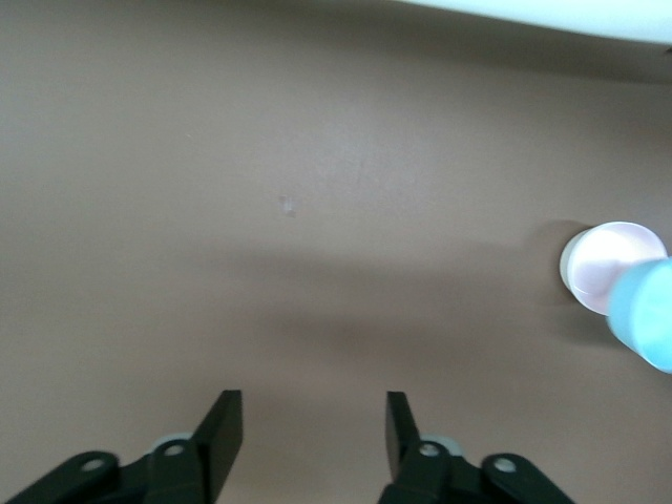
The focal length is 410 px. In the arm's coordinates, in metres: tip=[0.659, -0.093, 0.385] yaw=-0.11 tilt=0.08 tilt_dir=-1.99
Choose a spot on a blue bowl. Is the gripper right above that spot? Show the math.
Blue bowl: at (631, 305)
Where the gripper would land: (338, 255)
Error right in the image ≈ 0.315 m
Error up in the image ≈ -0.040 m
Image right, in the arm's axes = (cos(yaw), sin(yaw)) = (cos(-0.11), sin(-0.11)) = (0.994, -0.110)
Image up, in the arm's axes = (-sin(yaw), cos(yaw)) = (0.110, 0.994)
Move = error right * image right + error up * image up = 0.315 * (0.994, -0.110) + (-0.040) * (0.110, 0.994) = (0.309, -0.074) m
Goal = tip + move = (0.659, -0.093) + (0.309, -0.074) = (0.968, -0.167) m
Distance to move = sqrt(0.309^2 + (-0.074)^2) = 0.318 m
Lined up (within 0.02 m)? 0.318 >= 0.02, so no
